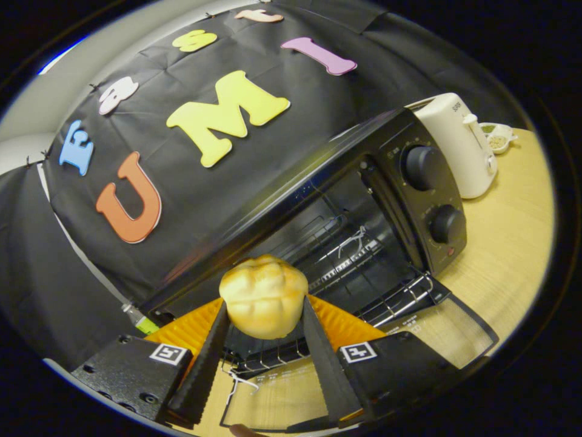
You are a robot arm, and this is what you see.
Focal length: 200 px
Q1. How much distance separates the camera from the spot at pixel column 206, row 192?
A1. Roughly 54.3 centimetres from the viewpoint.

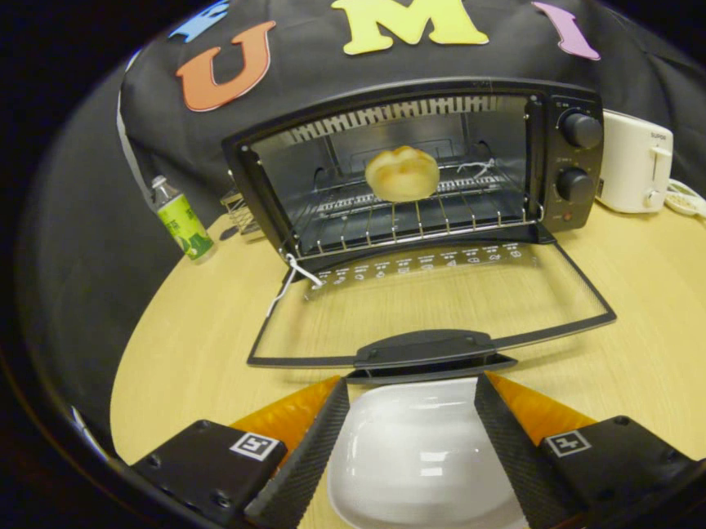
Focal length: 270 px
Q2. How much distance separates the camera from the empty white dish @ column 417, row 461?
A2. Roughly 11.3 centimetres from the viewpoint.

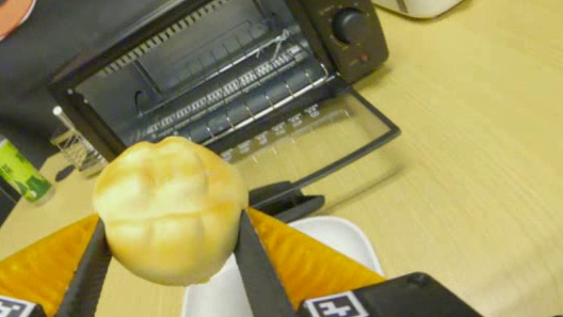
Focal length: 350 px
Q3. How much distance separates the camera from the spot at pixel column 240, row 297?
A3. Roughly 22.7 centimetres from the viewpoint.

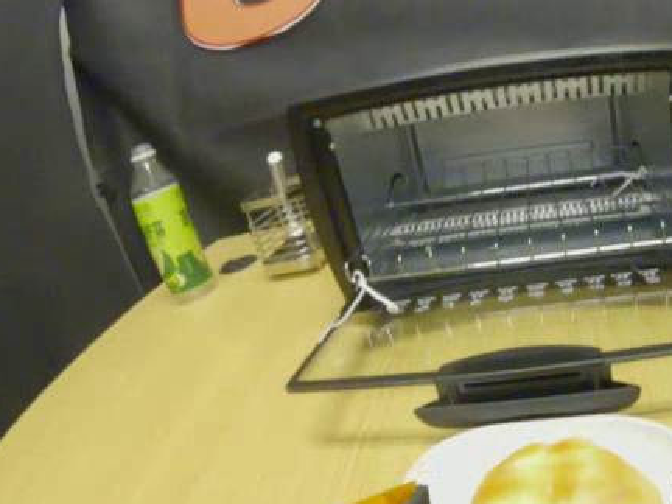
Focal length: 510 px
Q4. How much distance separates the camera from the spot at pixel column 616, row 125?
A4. Roughly 45.0 centimetres from the viewpoint.

